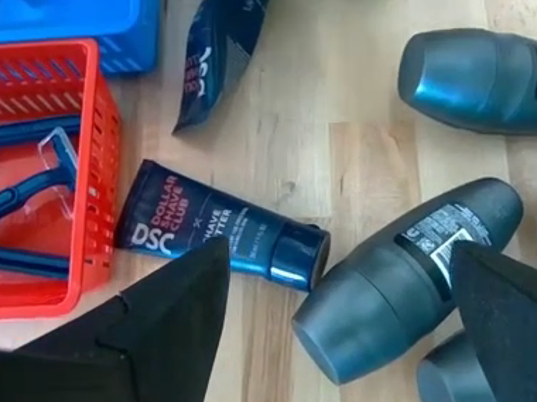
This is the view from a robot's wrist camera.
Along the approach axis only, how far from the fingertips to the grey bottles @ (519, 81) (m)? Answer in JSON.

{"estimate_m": 0.100}

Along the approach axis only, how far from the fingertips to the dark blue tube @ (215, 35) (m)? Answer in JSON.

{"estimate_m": 0.126}

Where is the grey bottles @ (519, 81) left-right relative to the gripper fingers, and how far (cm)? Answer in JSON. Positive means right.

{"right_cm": 8.3}

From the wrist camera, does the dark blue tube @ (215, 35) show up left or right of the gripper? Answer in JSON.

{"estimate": "left"}

